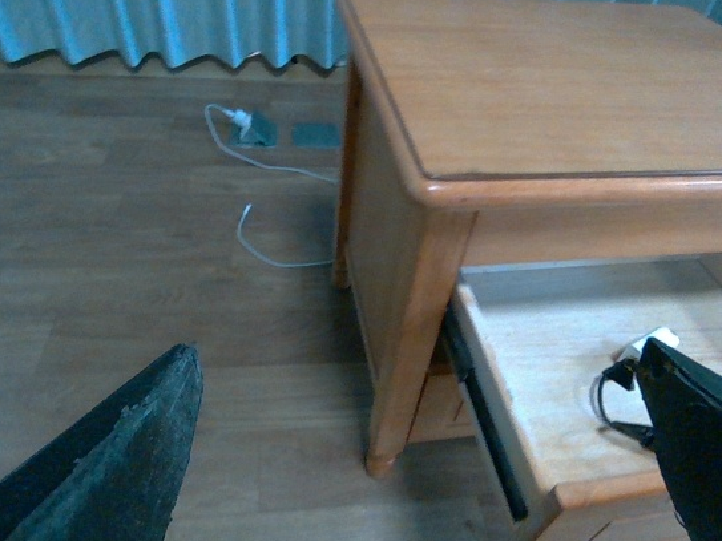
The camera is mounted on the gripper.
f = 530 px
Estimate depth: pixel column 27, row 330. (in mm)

862 mm

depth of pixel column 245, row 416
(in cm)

78.3 cm

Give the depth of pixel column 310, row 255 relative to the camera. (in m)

1.047 m

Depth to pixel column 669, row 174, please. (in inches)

15.5 in

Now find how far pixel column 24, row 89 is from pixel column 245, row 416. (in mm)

1206 mm

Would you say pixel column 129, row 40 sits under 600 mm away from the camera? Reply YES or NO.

NO

